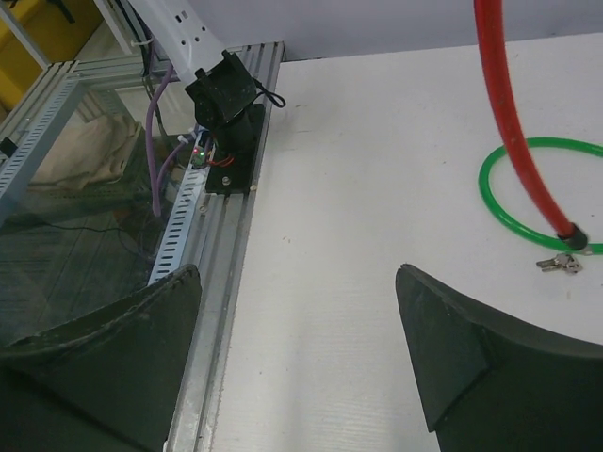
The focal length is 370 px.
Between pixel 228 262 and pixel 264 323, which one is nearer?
pixel 264 323

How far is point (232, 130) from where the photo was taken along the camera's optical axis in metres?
0.545

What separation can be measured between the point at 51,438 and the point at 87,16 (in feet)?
10.944

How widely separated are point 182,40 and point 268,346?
1.263 feet

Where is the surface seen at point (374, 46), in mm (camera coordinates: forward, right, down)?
(768, 151, -383)

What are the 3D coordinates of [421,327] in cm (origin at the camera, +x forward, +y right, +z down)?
(12.0, 3.9, 3.2)

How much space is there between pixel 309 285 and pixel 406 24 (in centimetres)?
58.7

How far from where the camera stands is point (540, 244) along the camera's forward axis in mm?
428

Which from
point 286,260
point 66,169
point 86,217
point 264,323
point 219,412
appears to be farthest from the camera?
point 66,169

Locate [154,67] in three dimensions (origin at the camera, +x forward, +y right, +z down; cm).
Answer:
(79.3, -32.4, -35.2)

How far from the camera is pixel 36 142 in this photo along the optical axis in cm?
70.3

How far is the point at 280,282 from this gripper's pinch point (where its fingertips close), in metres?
0.309

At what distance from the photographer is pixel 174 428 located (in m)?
0.379

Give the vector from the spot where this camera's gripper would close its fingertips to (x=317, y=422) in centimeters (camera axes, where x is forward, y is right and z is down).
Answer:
(21.1, 1.5, 17.4)

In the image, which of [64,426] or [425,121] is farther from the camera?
[425,121]

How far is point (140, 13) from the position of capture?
0.448 metres

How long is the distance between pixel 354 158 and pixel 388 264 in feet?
0.601

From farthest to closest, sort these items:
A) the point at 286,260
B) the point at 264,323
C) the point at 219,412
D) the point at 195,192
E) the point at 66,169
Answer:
the point at 66,169 > the point at 195,192 > the point at 286,260 > the point at 264,323 > the point at 219,412

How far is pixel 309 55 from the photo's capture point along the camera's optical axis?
2.611 feet

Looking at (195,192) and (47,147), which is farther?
(47,147)

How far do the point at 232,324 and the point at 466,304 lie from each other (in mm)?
371

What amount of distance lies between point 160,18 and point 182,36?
3.0 centimetres

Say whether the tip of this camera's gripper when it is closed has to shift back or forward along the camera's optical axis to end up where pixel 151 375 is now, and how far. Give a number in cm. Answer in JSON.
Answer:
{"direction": "back", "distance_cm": 4.9}

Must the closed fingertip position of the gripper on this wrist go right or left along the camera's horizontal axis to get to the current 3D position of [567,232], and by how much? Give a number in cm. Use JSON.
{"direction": "right", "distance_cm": 21.9}

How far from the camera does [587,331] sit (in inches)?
14.58

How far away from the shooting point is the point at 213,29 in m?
0.766

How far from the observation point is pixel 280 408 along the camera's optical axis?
373mm
